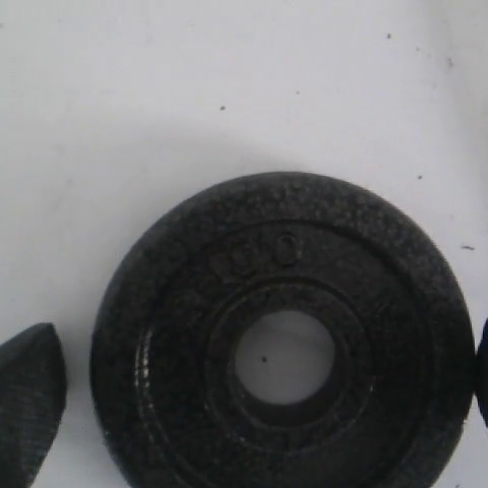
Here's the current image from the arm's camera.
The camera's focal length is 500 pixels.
### Measure the sideways offset of the black plate at (279,248) from the jaws. (in cm)
right by 0.1 centimeters

### Measure how far the black plate at (279,248) sits above or below the gripper's centerline in the wrist view.
(A) up by 2.9 centimeters (B) down by 2.9 centimeters
A

### Depth estimate for the black plate at (279,248), please.
(A) 5.1 centimeters (B) 2.3 centimeters (C) 11.1 centimeters
C

